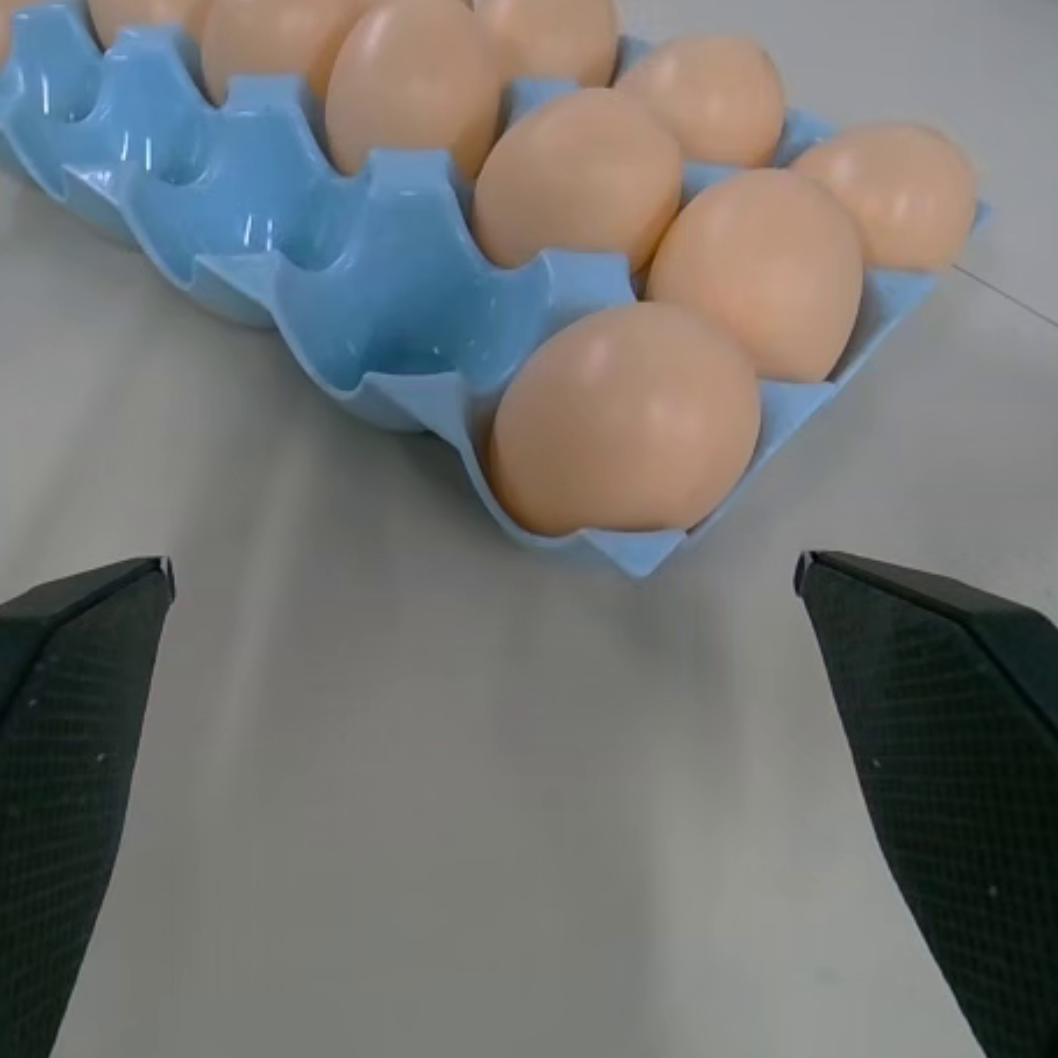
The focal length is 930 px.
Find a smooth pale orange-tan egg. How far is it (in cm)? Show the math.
Pixel: (628, 422)
Edges: (493, 425), (758, 411)
Apparent size = sqrt((758 - 493)^2 + (425 - 411)^2) = 265 px
Actual size ≈ 4.4 cm
Distance = focal length * actual size / apparent size = 930 * 4.4 / 265 = 15.4 cm
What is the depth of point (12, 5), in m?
0.245
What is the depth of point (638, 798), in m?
0.149
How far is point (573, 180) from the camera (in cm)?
19.0
